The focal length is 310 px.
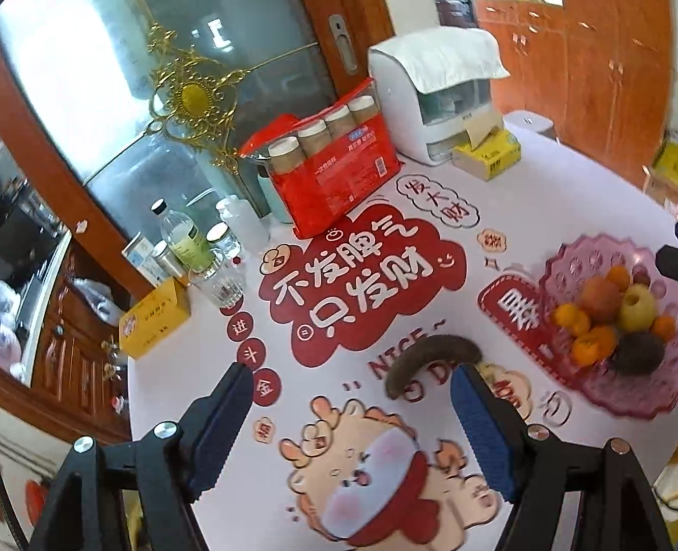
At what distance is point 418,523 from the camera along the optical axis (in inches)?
10.36

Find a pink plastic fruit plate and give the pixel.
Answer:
(666, 384)

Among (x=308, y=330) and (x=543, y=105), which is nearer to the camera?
(x=308, y=330)

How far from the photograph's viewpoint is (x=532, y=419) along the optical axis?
0.296m

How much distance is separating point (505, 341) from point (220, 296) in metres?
0.493

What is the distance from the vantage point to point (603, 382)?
280 millimetres

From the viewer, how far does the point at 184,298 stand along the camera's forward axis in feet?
2.004

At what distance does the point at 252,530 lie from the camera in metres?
0.299

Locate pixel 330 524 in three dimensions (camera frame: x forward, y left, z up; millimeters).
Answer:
(288, 13, -298)

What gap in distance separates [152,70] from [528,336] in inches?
31.52

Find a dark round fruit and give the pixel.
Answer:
[638, 351]

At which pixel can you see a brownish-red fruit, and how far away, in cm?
[600,297], 29.9 cm

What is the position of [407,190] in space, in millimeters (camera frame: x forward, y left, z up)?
(630, -144, 179)

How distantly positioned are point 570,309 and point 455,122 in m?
0.450

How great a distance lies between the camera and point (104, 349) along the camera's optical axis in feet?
4.317

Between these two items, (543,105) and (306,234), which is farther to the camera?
(543,105)

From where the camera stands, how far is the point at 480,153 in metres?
0.562

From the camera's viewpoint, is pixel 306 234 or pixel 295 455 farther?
pixel 306 234

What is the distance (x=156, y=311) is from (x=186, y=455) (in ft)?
1.971

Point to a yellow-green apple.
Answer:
(638, 305)

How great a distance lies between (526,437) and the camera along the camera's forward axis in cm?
6.6
